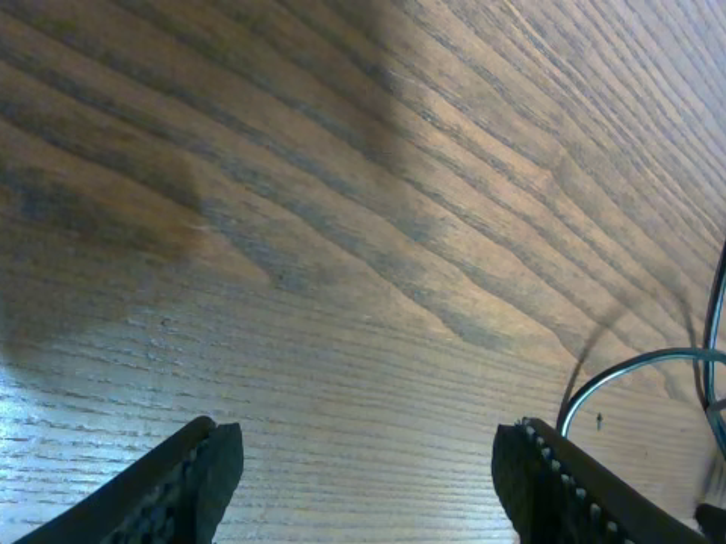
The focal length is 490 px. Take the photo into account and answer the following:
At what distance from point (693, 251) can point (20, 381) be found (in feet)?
0.95

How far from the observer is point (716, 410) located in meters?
0.32

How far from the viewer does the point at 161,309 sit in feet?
0.41

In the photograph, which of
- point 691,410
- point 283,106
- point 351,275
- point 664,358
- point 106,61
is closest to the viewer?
point 106,61

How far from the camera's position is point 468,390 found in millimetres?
190

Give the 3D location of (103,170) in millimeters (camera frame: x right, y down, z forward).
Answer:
(-59, -23, 111)

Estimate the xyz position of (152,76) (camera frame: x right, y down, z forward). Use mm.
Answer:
(-48, -44, 112)

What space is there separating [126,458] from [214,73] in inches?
3.99

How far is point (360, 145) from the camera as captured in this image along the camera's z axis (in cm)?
14.2

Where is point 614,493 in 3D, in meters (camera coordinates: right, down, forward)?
(0.034, 0.030, 0.065)

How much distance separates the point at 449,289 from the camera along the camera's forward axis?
0.17 meters

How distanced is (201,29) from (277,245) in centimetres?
5.6

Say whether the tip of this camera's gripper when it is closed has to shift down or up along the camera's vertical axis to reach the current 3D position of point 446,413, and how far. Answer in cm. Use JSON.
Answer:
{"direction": "down", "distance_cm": 2.0}

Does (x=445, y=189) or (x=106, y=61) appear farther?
(x=445, y=189)

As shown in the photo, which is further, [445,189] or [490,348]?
[490,348]

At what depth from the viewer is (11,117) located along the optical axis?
0.331 feet

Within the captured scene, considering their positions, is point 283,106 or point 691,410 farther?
point 691,410

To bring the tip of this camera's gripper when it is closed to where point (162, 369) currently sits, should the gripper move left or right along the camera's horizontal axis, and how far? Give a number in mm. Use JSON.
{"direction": "left", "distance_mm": 53}

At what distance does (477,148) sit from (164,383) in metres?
0.12

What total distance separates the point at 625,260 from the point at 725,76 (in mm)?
102

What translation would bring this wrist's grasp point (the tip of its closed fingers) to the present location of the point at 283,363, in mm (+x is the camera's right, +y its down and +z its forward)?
(-24, -7, 51)

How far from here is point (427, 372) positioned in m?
0.18

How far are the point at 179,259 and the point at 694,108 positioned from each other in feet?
0.77

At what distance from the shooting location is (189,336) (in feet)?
0.43

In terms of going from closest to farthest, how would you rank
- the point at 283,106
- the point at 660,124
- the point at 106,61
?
the point at 106,61, the point at 283,106, the point at 660,124

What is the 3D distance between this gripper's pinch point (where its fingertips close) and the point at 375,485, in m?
0.09

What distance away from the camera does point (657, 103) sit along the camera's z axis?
8.17 inches
